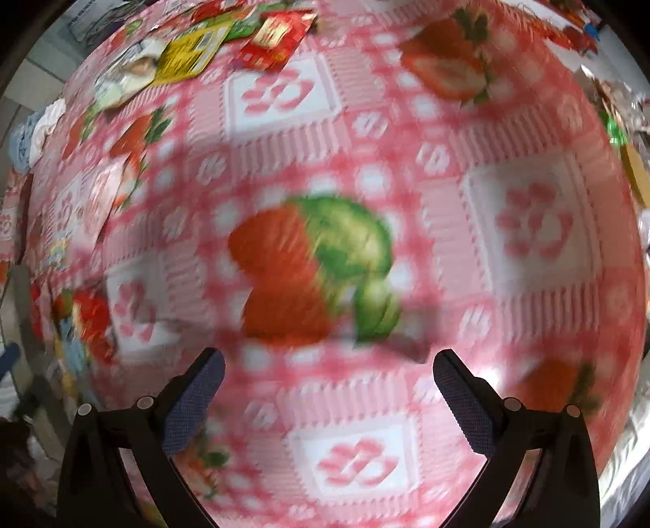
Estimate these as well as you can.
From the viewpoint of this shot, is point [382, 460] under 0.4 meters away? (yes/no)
Yes
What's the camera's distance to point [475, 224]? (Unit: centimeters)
Approximately 16.3 centimeters.
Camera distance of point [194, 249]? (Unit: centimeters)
Its depth is about 19.0 centimeters.
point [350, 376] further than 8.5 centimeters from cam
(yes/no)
Yes
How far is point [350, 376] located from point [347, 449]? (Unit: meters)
Around 0.071 meters.
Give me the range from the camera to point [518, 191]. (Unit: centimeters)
It's 15.4 centimeters away.
